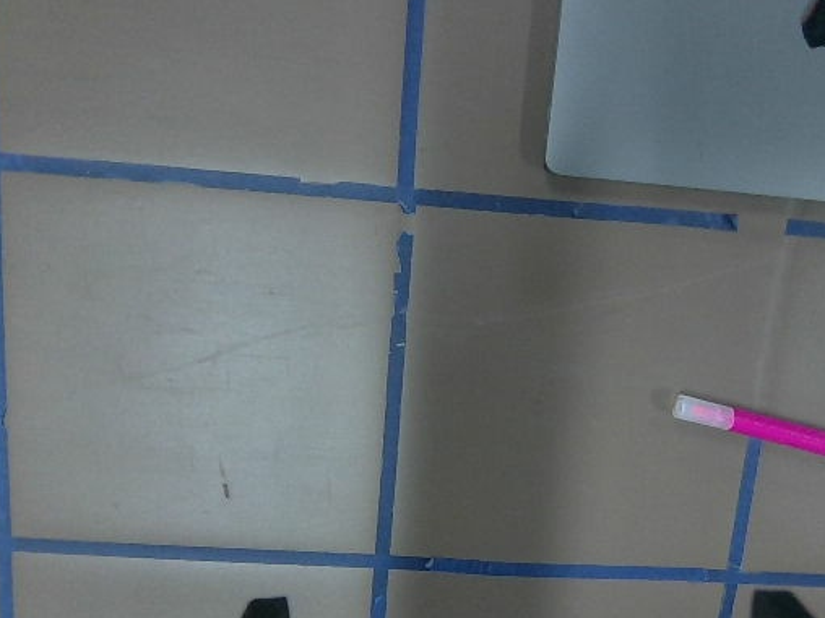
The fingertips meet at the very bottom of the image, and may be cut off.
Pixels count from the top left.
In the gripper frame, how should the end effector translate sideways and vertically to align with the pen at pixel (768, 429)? right: 18.8 centimetres / down: 3.8 centimetres
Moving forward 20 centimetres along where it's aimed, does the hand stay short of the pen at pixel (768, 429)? yes
